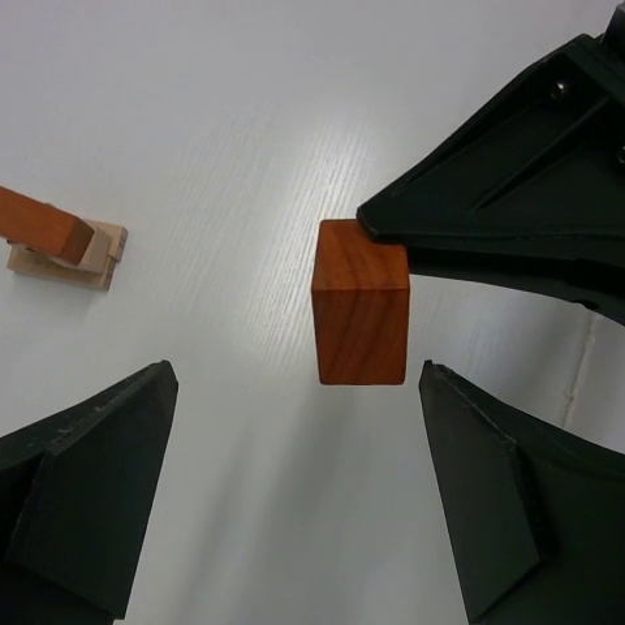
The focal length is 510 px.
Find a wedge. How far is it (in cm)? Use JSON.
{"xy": [362, 319], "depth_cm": 15.7}
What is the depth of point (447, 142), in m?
0.164
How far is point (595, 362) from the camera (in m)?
0.404
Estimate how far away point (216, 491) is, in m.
0.378
